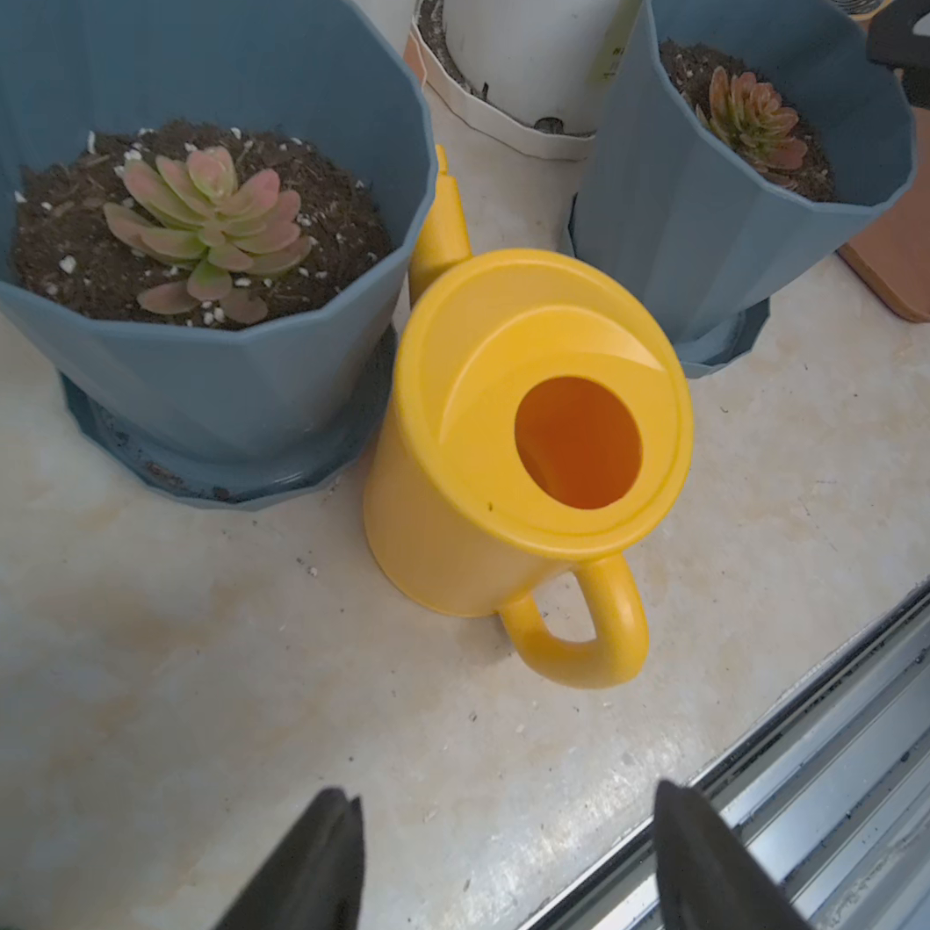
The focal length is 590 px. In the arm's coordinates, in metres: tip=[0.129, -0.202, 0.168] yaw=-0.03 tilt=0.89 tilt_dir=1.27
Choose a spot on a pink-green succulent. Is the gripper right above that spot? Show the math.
Pink-green succulent: at (212, 221)
Where the gripper would land: (367, 752)
Gap right in the image ≈ -0.071 m
Gap up in the image ≈ 0.149 m
Image right, in the arm's axes = (cos(yaw), sin(yaw)) = (cos(-0.03), sin(-0.03)) = (1.000, -0.030)
Image up, in the arm's axes = (-sin(yaw), cos(yaw)) = (0.030, 1.000)
Move = gap right × image right + gap up × image up = -0.071 × (1.000, -0.030) + 0.149 × (0.030, 1.000) = (-0.067, 0.151) m
Target = tip + move = (0.129, -0.202) + (-0.067, 0.151) = (0.062, -0.051) m
Length of the move = √((-0.067)² + 0.151²) = 0.165 m
Lined up (within 0.02 m)? 0.165 ≥ 0.02, so no
